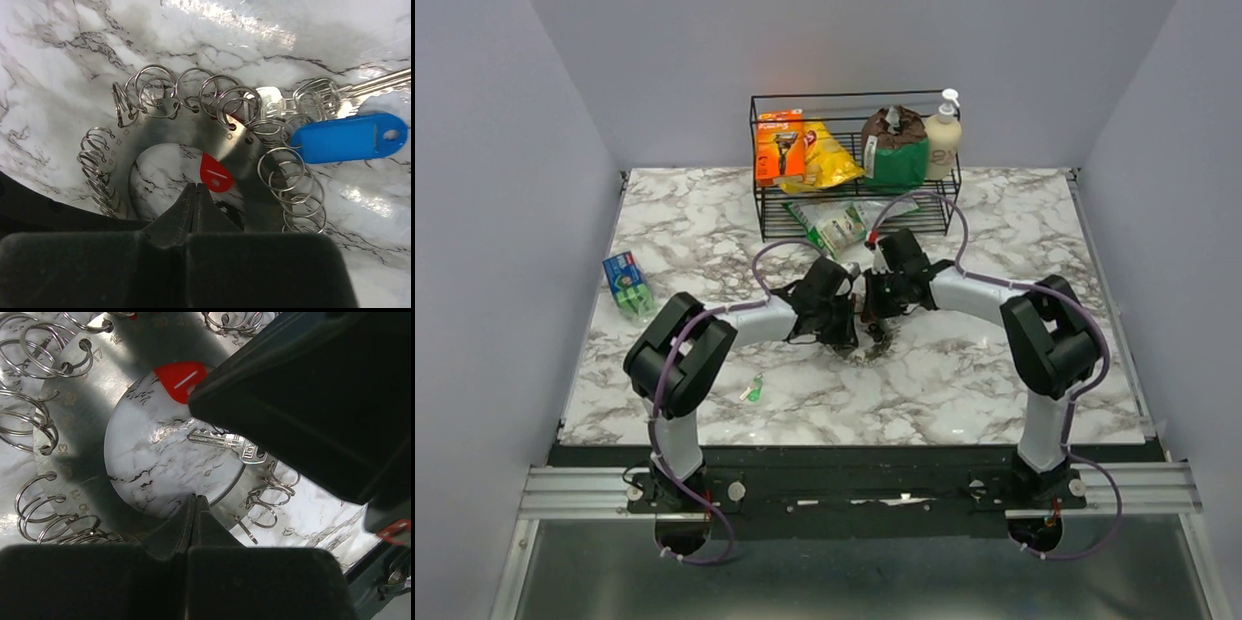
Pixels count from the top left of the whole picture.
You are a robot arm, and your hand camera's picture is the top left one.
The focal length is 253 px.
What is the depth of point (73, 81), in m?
0.175
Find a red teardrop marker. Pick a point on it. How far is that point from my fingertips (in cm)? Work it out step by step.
Where the fingertips would meet: pixel (196, 189), depth: about 14.9 cm
Red teardrop marker: pixel (216, 175), depth: about 15.3 cm
Ahead = object depth - fingertip depth = 15.3 - 14.9 = 0.4 cm
Right of the fingertips: about 1.1 cm
Down from the fingertips: about -0.7 cm
Total distance = sqrt(ahead^2 + right^2 + down^2) = sqrt(0.4^2 + 1.1^2 + (-0.7)^2) = 1.4 cm
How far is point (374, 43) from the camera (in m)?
0.105
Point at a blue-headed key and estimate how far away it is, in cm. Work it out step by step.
Pixel: (347, 138)
Edge pixels: (346, 118), (352, 160)
Span in the image = sqrt((352 - 346)^2 + (160 - 118)^2) = 42 px
Real span: about 2.1 cm
Depth = focal length * real span / span in the image = 253 * 2.1 / 42 = 12.7 cm
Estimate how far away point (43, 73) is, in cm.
18.3
